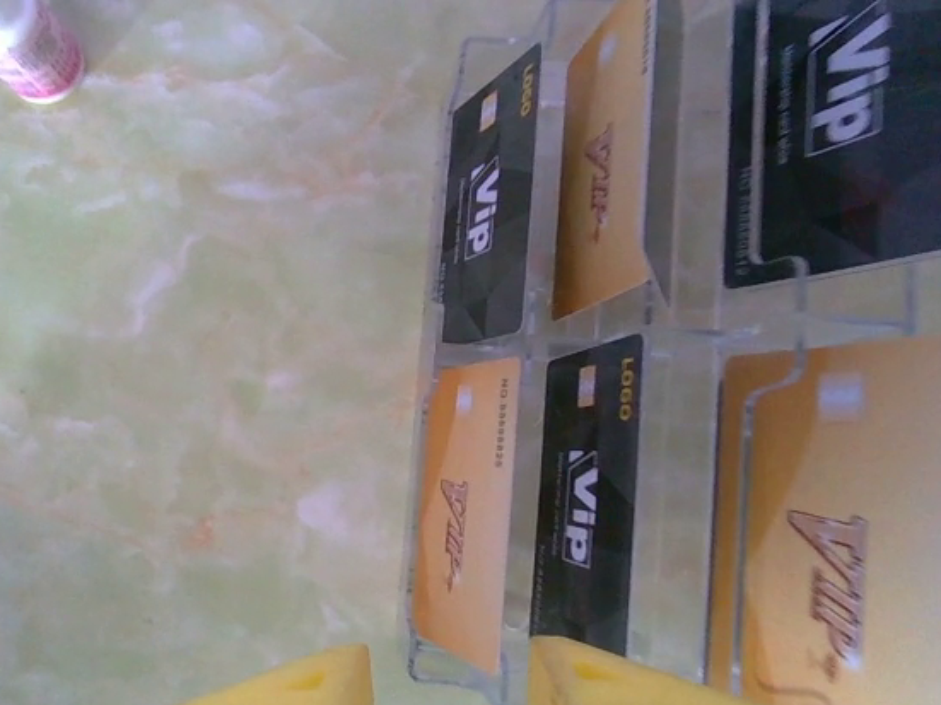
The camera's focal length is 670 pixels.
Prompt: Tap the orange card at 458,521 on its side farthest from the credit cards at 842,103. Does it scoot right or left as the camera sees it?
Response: right

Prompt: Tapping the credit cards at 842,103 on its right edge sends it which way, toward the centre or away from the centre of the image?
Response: toward the centre

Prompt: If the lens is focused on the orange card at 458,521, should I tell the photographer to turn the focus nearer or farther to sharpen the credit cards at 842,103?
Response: nearer

